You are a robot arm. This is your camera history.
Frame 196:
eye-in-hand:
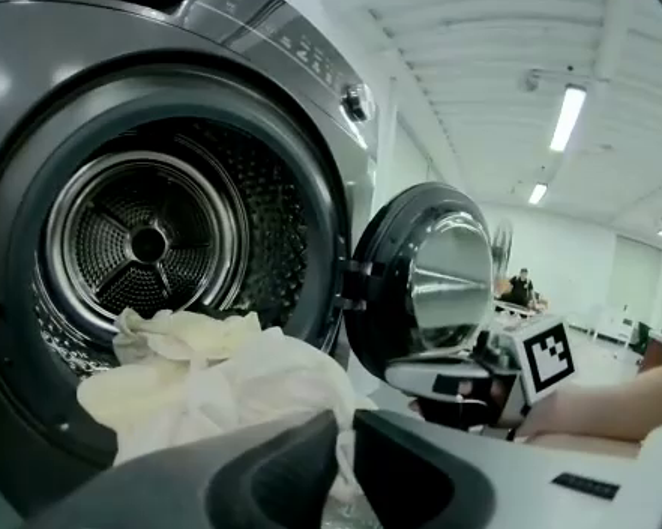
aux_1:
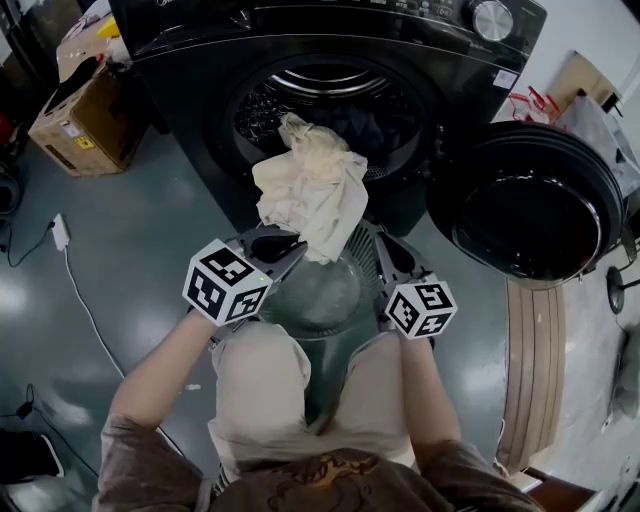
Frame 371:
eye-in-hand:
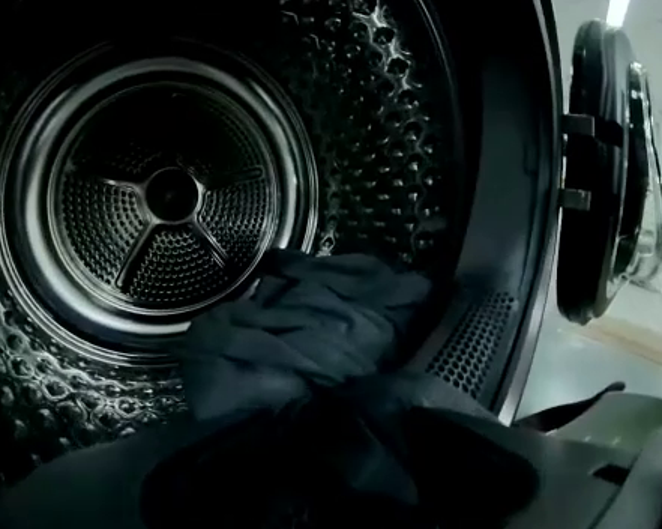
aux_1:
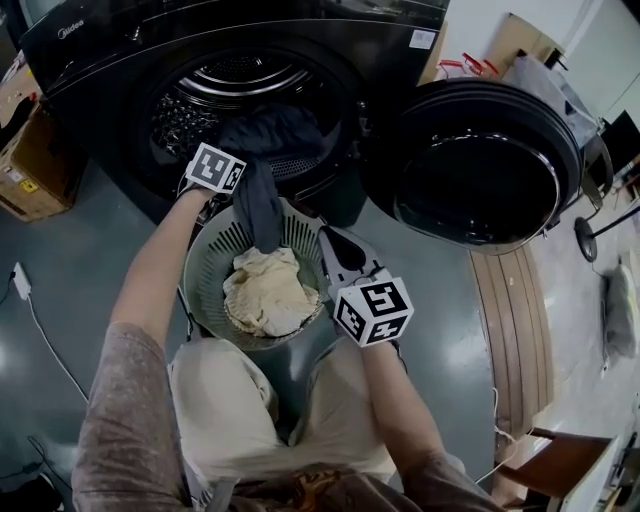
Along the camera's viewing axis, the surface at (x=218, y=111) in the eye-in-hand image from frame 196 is 20 cm out.
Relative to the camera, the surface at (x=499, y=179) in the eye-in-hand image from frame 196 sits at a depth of 394 cm.
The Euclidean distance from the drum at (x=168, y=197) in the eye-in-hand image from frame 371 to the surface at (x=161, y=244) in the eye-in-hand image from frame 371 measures 8 cm.
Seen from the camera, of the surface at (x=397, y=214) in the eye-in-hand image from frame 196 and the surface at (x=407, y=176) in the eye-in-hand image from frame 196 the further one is the surface at (x=407, y=176) in the eye-in-hand image from frame 196.
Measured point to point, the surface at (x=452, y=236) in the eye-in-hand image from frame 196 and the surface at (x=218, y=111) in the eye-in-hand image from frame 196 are 43 cm apart.
